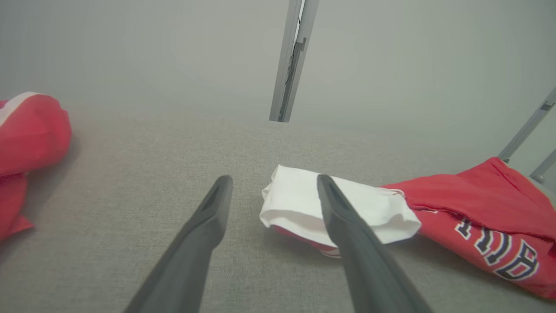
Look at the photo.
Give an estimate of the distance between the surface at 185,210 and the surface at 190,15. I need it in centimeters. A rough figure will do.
My estimate is 54 cm.

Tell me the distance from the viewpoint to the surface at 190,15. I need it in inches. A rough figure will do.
It's about 21 in away.

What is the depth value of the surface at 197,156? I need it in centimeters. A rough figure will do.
It's roughly 27 cm from the lens.

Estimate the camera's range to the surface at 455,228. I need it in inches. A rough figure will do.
Approximately 7 in.

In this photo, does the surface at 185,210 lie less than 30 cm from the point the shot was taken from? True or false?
True

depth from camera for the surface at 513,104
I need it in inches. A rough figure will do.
Close to 30 in.

